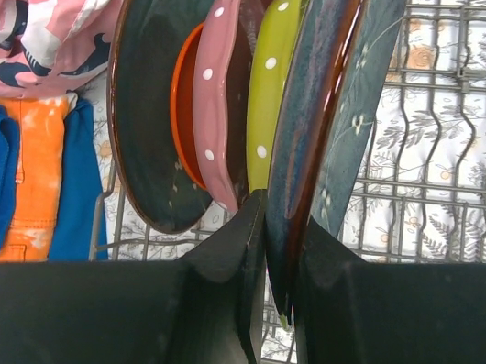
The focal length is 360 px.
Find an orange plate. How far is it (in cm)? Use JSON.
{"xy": [182, 88], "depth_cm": 25.4}
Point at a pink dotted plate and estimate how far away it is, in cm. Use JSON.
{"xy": [235, 17], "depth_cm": 20.4}
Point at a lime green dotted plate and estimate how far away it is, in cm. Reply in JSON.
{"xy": [280, 27], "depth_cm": 20.7}
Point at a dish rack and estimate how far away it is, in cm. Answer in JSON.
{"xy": [443, 212], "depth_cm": 36.0}
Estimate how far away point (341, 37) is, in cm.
8.6
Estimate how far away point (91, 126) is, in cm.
41.6
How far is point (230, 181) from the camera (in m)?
0.220
